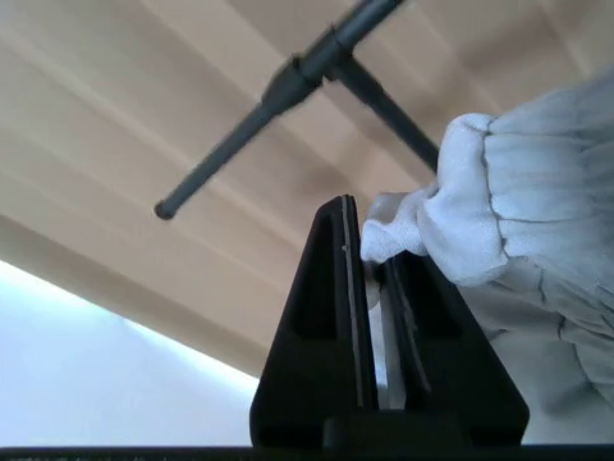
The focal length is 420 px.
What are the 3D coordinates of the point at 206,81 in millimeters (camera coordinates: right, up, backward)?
(-136, 203, -574)

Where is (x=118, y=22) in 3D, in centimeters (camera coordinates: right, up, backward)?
(-23.8, 26.3, -53.6)

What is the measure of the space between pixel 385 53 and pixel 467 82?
0.363ft

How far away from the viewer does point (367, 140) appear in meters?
0.61

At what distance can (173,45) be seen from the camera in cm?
54.2

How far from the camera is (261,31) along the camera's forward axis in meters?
0.51

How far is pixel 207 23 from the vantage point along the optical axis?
51.2cm

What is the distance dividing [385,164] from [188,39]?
326 millimetres

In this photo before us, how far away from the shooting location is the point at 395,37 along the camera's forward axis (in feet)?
1.59

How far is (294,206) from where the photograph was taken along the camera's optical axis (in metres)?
0.76

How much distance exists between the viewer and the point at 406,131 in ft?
1.17

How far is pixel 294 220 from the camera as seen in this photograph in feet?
2.55

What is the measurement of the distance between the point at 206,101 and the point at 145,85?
0.09 metres

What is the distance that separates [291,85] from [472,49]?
27.1cm

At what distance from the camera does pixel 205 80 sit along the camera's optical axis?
0.57 m

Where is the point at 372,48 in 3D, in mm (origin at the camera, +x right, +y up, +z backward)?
(80, 221, -500)

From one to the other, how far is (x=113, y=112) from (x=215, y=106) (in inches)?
6.66
